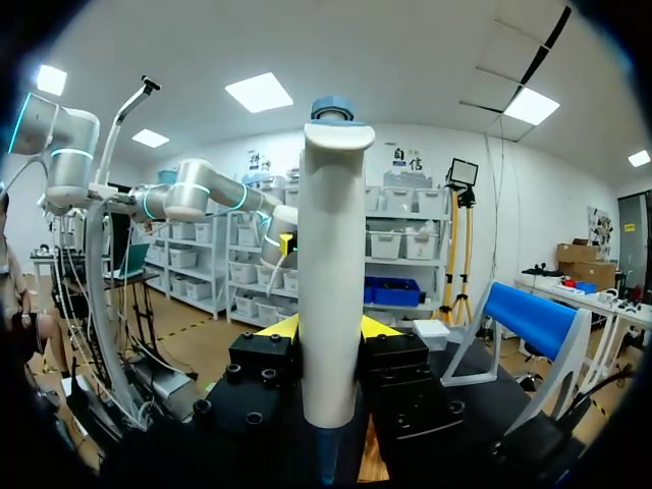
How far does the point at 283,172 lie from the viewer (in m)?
2.75

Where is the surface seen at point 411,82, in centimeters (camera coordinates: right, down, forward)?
(78.5, -152.1, 158.2)

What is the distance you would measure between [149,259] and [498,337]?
444.4 centimetres

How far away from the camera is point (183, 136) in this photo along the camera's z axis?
2690 mm

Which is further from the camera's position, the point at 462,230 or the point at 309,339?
the point at 462,230

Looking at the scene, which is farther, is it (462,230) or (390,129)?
(390,129)

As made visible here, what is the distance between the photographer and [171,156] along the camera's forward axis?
3.44 meters

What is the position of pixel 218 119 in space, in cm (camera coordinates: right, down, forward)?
(-157.2, -166.1, 239.0)

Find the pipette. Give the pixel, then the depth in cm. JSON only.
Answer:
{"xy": [331, 307], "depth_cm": 7.2}

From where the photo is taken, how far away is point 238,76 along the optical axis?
62.46 inches

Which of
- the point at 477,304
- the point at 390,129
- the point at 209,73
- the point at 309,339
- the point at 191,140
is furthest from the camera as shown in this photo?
the point at 191,140

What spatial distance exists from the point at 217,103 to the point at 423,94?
2.39 metres

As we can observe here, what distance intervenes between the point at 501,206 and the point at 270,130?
11.072 ft

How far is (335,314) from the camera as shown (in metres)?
0.07

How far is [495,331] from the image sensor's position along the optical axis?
355mm

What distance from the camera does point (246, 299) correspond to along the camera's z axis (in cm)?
228.4

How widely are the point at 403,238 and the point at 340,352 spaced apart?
1.93 meters

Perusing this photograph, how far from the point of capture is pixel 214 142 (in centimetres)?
307.0
